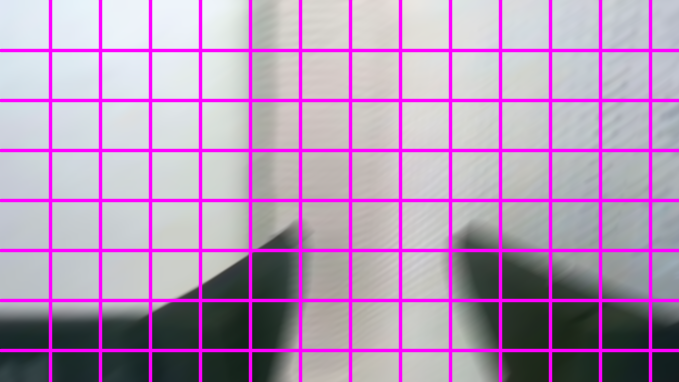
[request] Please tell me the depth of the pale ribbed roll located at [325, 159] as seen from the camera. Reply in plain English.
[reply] The estimated depth of the pale ribbed roll located at [325, 159] from the camera is 5.1 inches.
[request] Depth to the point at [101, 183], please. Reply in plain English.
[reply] Along the camera's viewing axis, the point at [101, 183] is 4.7 inches out.
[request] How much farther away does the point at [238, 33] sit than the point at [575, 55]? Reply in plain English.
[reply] Seen from the camera, the point at [238, 33] lies further off than the point at [575, 55] by about 1.8 inches.
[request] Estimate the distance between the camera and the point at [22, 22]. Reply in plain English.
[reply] From the lens, the point at [22, 22] is about 4.0 inches away.
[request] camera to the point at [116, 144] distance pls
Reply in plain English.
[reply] Looking through the camera, the point at [116, 144] is about 4.7 inches away.
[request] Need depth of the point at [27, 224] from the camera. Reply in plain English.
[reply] In camera coordinates, the point at [27, 224] has a depth of 4.4 inches.
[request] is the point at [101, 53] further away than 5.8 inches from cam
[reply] no
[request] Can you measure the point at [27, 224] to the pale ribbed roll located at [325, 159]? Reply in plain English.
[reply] Taking depth into account, the point at [27, 224] and the pale ribbed roll located at [325, 159] are 4.0 inches apart.
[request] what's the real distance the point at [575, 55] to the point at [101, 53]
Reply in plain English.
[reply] The distance of the point at [575, 55] from the point at [101, 53] is about 5.7 inches.
